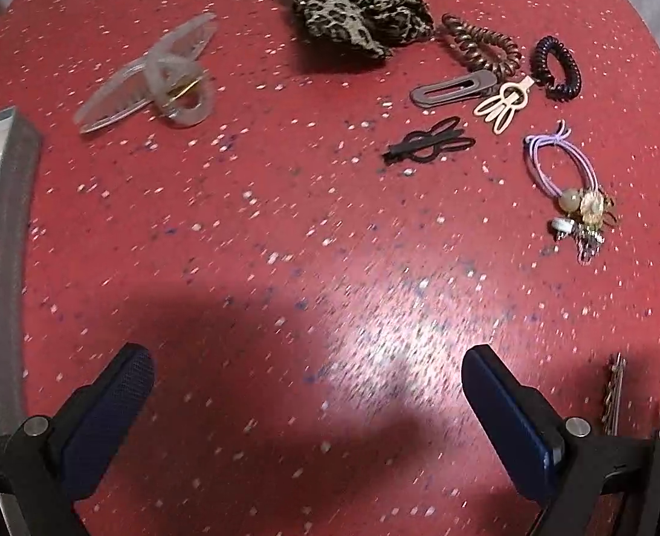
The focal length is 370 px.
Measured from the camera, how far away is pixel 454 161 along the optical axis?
0.18 m

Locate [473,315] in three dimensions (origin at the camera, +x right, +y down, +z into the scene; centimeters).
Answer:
(6.7, 2.3, 16.5)

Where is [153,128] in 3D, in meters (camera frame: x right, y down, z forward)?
(-0.099, -0.077, 0.182)

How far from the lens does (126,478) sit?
138 mm

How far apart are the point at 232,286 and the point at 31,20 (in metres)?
0.35

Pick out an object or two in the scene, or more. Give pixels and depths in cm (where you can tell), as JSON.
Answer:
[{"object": "grey clip", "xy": [451, 90], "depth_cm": 19.5}, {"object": "brown coil tie", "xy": [482, 48]}, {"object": "dark coil tie", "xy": [554, 66]}, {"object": "beige clip", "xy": [506, 108], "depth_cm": 19.1}, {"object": "white tray", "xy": [13, 202], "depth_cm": 14.8}, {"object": "black clip", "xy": [430, 141], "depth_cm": 18.2}]

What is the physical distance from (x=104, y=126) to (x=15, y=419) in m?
0.17

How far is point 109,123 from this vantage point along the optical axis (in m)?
0.18

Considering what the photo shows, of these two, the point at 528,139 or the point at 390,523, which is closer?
the point at 390,523

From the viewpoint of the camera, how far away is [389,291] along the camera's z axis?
6.55 inches

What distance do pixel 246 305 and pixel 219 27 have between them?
185 mm

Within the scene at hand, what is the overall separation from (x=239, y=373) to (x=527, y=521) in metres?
0.17

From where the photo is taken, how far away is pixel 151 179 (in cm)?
17.4

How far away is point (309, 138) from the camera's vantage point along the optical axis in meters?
0.18

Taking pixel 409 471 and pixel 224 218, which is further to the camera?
pixel 224 218

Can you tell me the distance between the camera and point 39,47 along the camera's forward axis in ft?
0.66

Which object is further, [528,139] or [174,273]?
[528,139]

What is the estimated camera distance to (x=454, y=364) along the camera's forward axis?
0.523 ft
